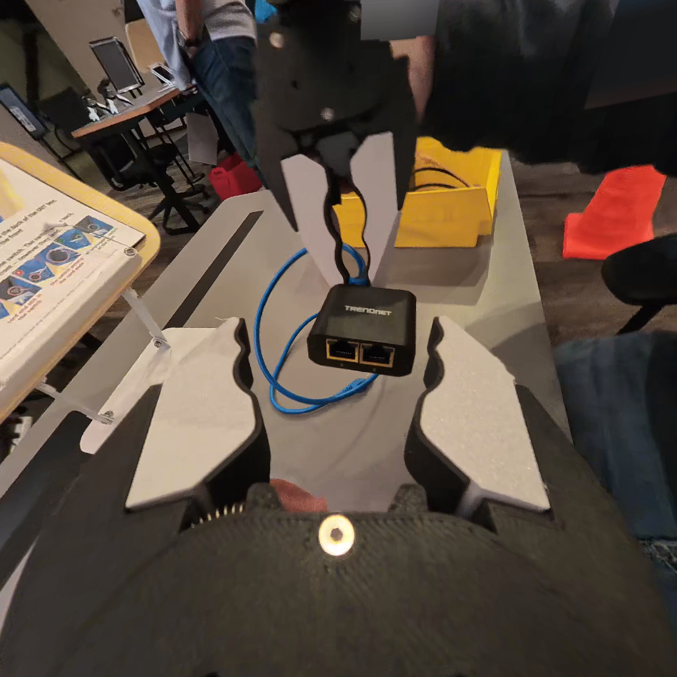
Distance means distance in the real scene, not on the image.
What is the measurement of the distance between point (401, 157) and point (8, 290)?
405 mm

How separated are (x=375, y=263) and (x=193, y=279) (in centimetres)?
56.9

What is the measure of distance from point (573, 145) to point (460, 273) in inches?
8.01

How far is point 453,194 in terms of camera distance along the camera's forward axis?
379 millimetres

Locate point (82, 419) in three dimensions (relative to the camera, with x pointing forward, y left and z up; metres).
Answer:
(0.455, 0.410, -0.129)

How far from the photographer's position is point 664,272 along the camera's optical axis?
0.855 ft

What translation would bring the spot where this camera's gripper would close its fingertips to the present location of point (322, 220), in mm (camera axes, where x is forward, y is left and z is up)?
(32, 10, 62)

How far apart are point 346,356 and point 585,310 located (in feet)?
4.39

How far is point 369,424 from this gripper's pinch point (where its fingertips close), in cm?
21.1

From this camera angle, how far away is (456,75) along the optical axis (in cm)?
19.4

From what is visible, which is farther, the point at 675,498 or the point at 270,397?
the point at 270,397

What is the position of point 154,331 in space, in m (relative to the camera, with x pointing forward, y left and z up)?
(0.459, 0.297, 0.011)

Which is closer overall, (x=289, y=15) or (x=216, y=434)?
(x=216, y=434)

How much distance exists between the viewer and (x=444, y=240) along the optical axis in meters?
0.45

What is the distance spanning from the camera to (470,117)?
21.3cm

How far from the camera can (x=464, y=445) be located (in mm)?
68

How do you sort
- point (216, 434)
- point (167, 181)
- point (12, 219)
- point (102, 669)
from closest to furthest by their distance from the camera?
point (102, 669) → point (216, 434) → point (12, 219) → point (167, 181)

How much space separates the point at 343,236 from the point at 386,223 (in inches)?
14.15

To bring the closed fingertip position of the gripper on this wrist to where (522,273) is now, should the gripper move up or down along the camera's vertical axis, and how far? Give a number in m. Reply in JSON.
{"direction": "up", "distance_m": 0.079}

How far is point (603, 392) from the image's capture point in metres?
0.29

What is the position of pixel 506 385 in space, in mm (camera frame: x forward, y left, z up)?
(85, -50, -14)

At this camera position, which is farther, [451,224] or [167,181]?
[167,181]

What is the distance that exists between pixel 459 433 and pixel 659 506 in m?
0.29

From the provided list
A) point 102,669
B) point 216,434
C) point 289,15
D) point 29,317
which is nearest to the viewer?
point 102,669

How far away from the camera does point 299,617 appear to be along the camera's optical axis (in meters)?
0.04

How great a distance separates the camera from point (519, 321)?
0.35 metres

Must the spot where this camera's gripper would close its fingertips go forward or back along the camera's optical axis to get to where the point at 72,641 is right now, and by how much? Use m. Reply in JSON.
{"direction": "back", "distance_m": 0.102}
